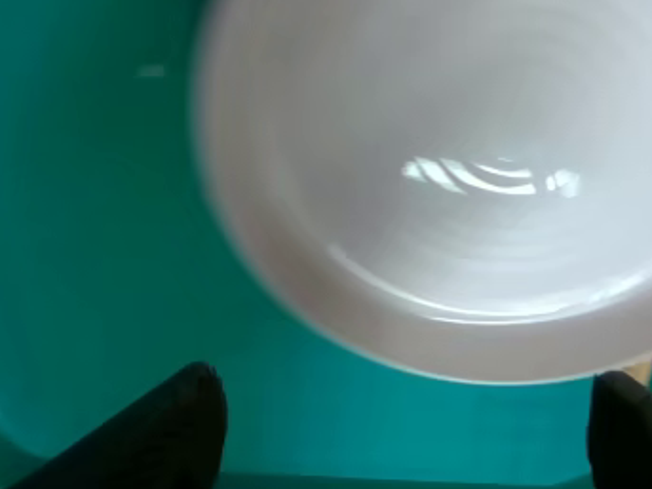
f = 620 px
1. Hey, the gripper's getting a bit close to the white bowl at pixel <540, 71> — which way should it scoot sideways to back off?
left
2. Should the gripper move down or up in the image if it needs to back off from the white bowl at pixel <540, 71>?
down
